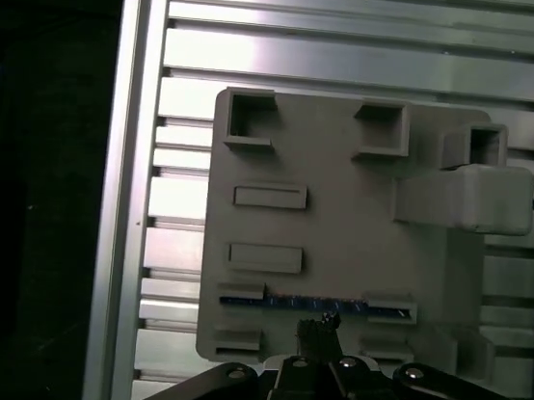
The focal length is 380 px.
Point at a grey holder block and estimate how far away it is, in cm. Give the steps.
Position in the image: (476, 143)
Opposite edges: (441, 145), (506, 145)
Size in pixels = 506 - 441 = 65 px
Actual size ≈ 4.4 cm
Distance from the camera = focal length · actual size / size in pixels = 380 · 4.4 / 65 = 25.7 cm
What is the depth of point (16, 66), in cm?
107.6
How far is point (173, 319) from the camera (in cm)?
29.6
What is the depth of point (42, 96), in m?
1.074
